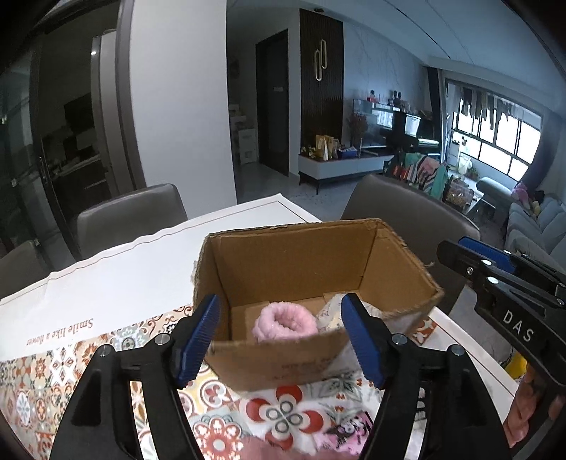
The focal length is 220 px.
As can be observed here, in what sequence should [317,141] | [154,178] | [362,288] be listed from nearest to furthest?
[362,288]
[154,178]
[317,141]

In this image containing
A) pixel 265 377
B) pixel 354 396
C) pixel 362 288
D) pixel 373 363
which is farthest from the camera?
pixel 362 288

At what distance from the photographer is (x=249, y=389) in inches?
8.70

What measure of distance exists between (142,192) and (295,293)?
1.674 feet

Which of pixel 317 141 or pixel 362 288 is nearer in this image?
pixel 362 288

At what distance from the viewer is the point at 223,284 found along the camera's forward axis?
298 millimetres

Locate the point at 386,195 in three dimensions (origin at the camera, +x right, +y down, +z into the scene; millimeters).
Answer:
(259, -112, 480)

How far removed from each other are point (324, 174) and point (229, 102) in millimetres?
2531

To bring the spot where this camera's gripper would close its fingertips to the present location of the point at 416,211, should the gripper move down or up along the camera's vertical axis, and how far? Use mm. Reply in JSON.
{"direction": "up", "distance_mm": 101}

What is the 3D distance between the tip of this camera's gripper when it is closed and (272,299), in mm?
210

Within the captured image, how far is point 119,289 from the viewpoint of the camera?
0.362m

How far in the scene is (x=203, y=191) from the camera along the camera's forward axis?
4.450ft

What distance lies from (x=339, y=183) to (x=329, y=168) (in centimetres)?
47.1

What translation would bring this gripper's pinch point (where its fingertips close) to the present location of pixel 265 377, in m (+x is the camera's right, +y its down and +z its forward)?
(-0.015, 0.106, 0.062)

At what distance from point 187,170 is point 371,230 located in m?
1.256

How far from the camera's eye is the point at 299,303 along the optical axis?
13.31 inches

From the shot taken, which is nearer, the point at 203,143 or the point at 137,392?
the point at 137,392

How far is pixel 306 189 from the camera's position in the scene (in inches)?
100.36

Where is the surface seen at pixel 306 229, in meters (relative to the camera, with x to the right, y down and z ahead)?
(0.032, -0.014, 0.266)

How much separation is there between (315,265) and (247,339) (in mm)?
145

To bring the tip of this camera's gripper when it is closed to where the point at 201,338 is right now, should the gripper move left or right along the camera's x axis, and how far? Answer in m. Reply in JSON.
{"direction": "left", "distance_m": 0.035}

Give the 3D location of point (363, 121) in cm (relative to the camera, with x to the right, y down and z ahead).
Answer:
(108.5, -155.6, 237.4)

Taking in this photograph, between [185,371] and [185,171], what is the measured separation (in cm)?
137.6

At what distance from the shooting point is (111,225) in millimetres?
485

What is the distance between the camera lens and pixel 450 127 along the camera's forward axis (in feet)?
11.160

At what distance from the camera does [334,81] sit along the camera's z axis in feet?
6.836

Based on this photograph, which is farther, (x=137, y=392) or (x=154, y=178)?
(x=154, y=178)
